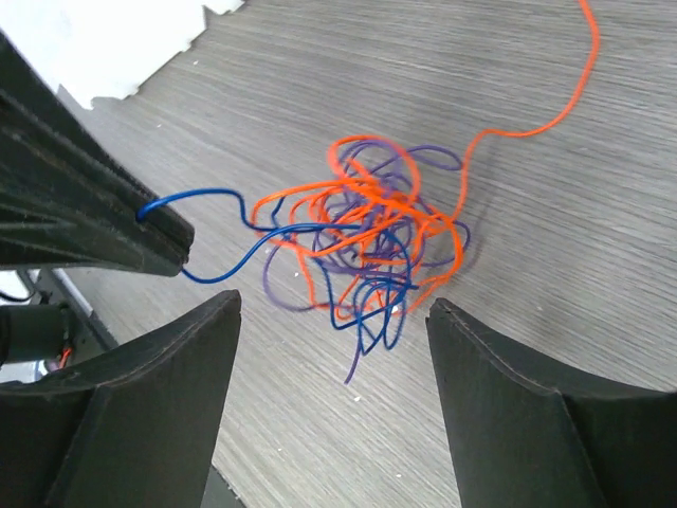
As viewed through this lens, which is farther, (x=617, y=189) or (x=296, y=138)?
(x=296, y=138)

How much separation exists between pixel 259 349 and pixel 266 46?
0.798 feet

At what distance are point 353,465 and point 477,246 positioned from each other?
155mm

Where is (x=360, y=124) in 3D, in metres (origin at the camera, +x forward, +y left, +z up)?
(0.278, -0.014, 0.087)

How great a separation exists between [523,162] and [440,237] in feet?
0.194

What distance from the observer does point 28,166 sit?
0.100m

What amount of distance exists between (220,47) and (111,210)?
1.012 ft

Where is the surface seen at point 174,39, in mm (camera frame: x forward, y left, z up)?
(381, 154, 198)

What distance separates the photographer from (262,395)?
0.306m

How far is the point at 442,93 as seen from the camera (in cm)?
24.7

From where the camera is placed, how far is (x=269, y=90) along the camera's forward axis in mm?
330

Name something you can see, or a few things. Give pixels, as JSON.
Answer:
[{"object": "ball", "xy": [387, 199]}]

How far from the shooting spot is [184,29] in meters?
0.375

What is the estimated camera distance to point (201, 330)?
0.358 ft

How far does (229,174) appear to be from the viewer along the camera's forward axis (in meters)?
0.348

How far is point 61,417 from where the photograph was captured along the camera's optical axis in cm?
5.5

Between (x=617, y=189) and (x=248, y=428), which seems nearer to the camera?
(x=617, y=189)

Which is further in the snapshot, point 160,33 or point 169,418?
point 160,33
